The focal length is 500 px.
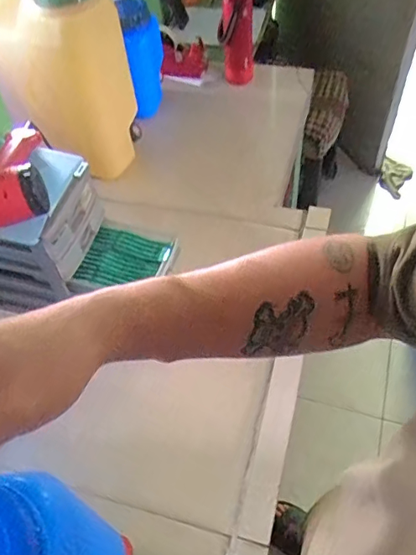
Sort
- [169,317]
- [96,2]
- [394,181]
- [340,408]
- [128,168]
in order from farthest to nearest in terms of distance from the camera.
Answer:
[394,181] → [340,408] → [128,168] → [96,2] → [169,317]

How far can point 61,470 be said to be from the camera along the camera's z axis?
73.3 centimetres

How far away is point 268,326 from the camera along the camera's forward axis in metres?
0.335

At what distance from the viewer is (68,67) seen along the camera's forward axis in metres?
0.918

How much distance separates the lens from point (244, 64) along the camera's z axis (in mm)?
1218

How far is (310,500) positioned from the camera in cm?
131.3

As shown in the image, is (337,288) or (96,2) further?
(96,2)

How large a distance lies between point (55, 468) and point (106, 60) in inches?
29.27

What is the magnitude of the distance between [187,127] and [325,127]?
528mm

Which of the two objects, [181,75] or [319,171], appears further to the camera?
[319,171]

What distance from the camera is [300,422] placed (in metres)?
1.430

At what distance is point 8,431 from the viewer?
0.217 meters

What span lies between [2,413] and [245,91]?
122.6 centimetres

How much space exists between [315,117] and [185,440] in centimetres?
106.0

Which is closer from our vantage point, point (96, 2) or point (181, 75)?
point (96, 2)

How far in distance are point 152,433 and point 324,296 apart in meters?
0.500

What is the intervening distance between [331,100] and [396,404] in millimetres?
881

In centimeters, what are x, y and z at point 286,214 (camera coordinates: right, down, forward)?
(16.7, -13.5, 106.2)

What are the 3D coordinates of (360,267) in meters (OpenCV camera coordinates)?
(0.107, -0.007, 0.351)

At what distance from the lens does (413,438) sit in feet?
1.184

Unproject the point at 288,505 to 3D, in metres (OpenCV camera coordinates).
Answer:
(0.211, 0.596, 1.294)

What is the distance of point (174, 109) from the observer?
118.2 centimetres

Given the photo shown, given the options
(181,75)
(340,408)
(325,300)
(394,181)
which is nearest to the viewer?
(325,300)
